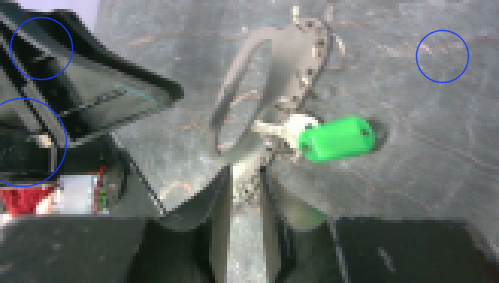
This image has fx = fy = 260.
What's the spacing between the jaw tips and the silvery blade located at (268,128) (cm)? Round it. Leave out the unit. 5
